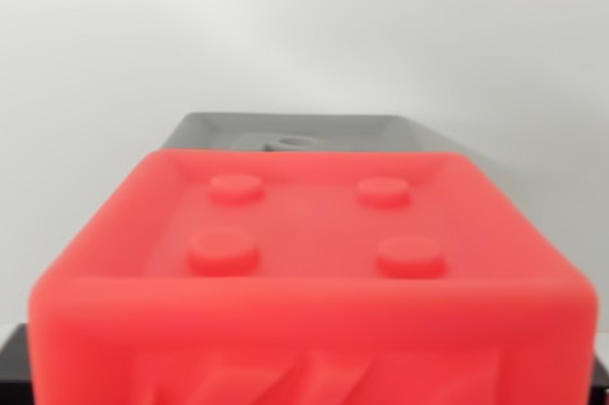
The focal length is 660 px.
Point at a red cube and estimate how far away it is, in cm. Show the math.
Position in the image: (282, 319)
Opposite edges: (30, 316), (595, 316)
Size in pixels = 595 - 30 = 565 px
Actual size ≈ 5.6 cm
Depth = focal length · actual size / size in pixels = 660 · 5.6 / 565 = 6.5 cm
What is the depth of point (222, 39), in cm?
15.9
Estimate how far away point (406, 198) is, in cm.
9.2
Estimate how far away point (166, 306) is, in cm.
6.5
